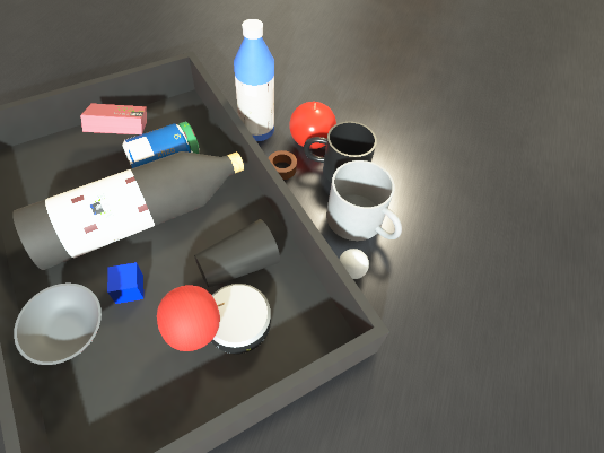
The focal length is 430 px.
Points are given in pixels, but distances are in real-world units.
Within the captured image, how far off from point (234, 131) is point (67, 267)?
321 millimetres

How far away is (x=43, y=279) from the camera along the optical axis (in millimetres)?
592

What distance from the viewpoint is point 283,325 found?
57.5 cm

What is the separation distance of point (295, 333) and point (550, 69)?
31.71 inches

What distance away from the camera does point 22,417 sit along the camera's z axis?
446 mm

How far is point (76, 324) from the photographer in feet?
1.676

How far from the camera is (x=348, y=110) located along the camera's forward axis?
0.823 meters

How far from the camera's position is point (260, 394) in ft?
1.499

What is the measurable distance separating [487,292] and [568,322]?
0.112 meters

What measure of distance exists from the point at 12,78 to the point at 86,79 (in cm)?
13.9

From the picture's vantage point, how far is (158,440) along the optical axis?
492mm

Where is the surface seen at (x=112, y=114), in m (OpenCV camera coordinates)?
(-0.292, -0.172, 0.657)

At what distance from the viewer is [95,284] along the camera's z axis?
1.944 feet

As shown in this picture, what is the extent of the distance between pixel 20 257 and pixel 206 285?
270mm

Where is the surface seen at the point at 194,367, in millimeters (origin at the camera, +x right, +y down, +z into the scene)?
(-134, 176, 538)

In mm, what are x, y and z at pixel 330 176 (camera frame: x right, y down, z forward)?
(46, -82, 712)

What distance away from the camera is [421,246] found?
66.1cm
